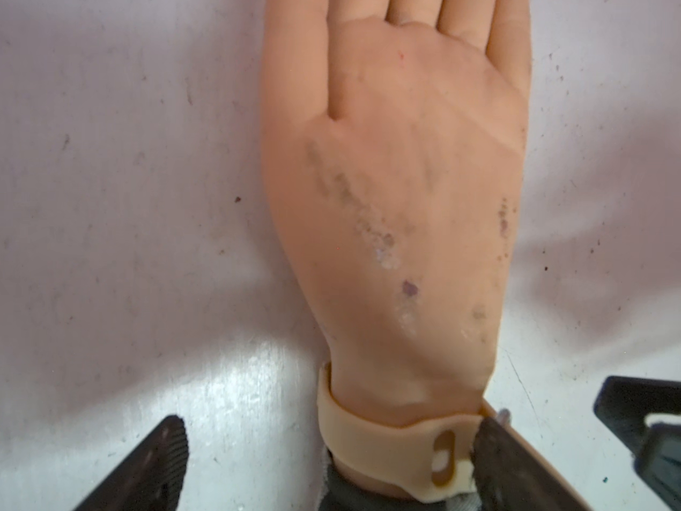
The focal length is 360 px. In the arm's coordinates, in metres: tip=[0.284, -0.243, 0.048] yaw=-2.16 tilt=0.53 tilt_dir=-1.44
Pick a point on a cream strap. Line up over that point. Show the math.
Cream strap: at (416, 457)
Where the gripper would land: (280, 373)
Gap right in the image ≈ 0.029 m
Gap up in the image ≈ -0.012 m
Image right, in the arm's axes = (cos(yaw), sin(yaw)) = (cos(-2.16), sin(-2.16)) = (-0.556, -0.831)
Image up, in the arm's axes = (-sin(yaw), cos(yaw)) = (0.831, -0.556)
Move = gap right · image right + gap up · image up = 0.029 · (-0.556, -0.831) + (-0.012) · (0.831, -0.556) = (-0.026, -0.017) m
New position = tip + move = (0.284, -0.243) + (-0.026, -0.017) = (0.258, -0.260) m
Distance to move = √((-0.026)² + (-0.017)²) = 0.031 m
Already lined up (within 0.02 m)? 0.031 ≥ 0.02, so no
